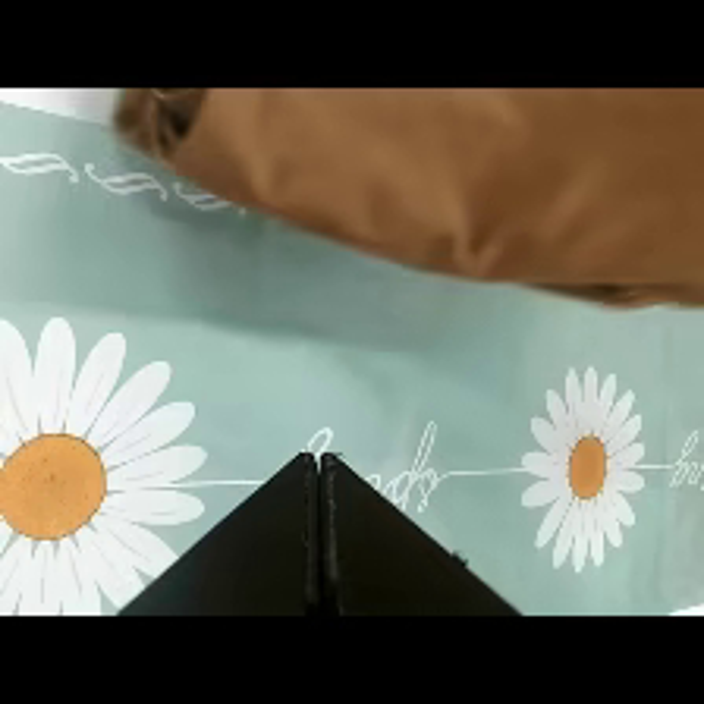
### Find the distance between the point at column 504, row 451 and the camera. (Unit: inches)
16.0

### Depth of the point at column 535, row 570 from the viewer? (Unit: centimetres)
42.6

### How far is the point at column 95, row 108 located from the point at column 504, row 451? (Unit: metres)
0.264

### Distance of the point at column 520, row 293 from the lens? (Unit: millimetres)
411

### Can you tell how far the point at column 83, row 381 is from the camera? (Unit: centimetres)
27.5

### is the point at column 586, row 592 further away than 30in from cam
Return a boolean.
false

